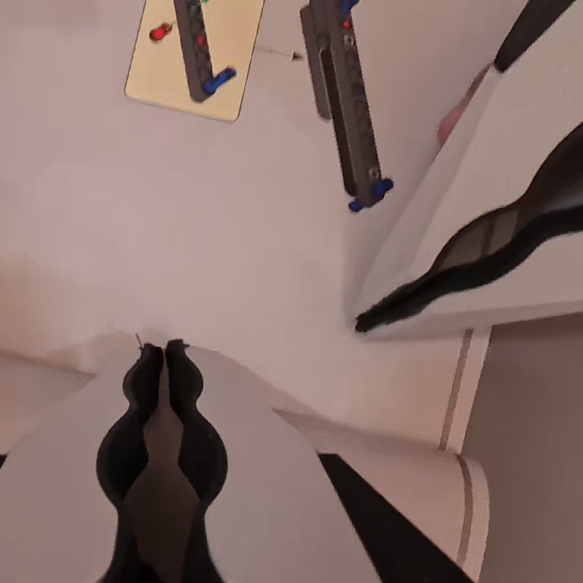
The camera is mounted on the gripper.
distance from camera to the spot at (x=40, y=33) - 16cm
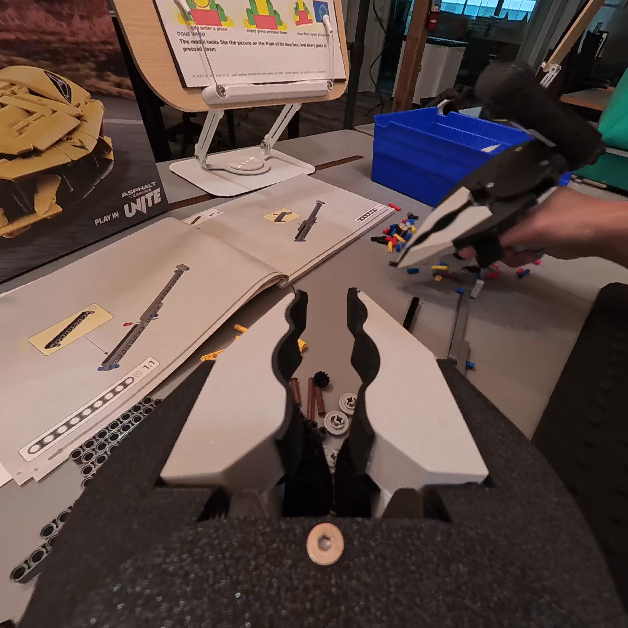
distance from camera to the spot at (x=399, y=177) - 55cm
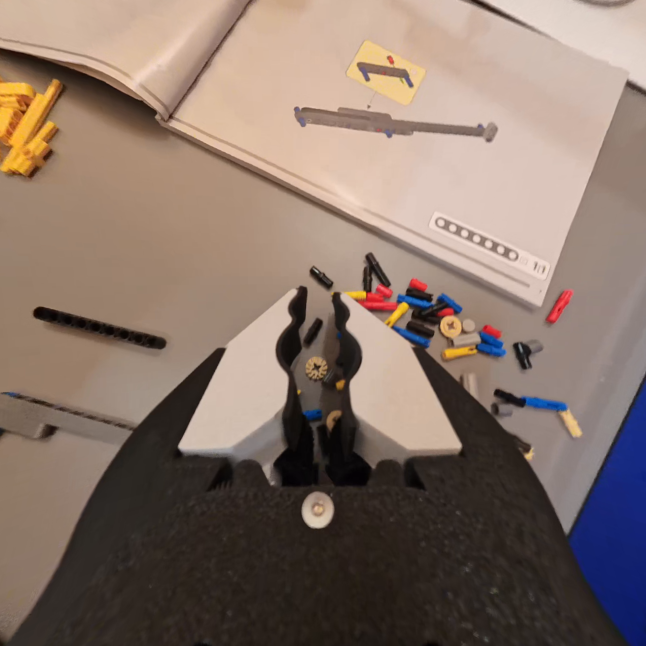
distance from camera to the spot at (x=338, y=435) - 15cm
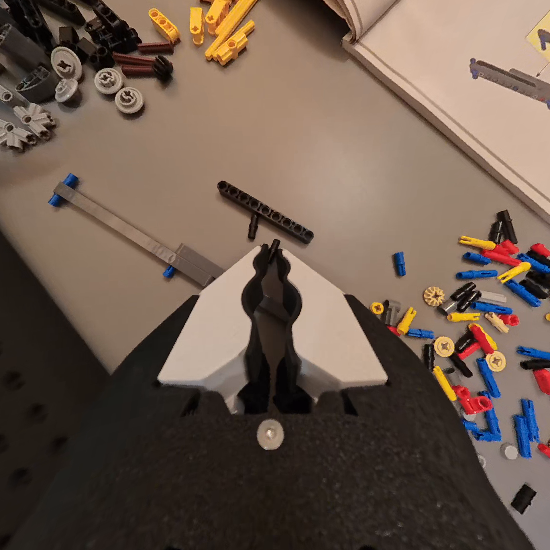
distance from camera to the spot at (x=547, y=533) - 14cm
